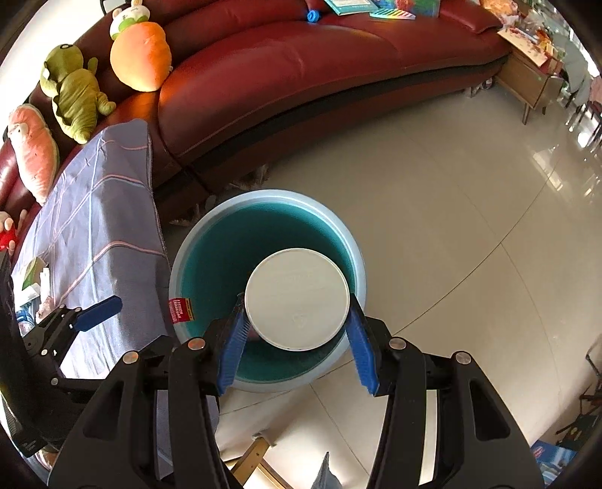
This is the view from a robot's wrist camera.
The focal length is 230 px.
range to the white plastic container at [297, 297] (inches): 4.0
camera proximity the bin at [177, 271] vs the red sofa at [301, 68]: bin
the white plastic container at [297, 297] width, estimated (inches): 1.9
